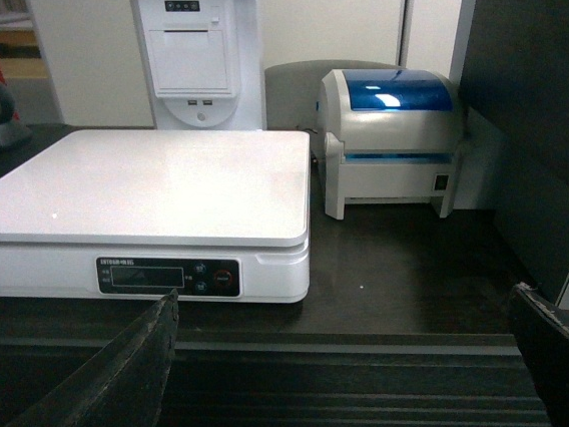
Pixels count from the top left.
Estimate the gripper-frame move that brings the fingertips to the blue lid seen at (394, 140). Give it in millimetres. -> 99 millimeters right, 97 millimeters down, 393 millimeters forward
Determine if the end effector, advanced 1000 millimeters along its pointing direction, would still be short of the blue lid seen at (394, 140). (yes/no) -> no
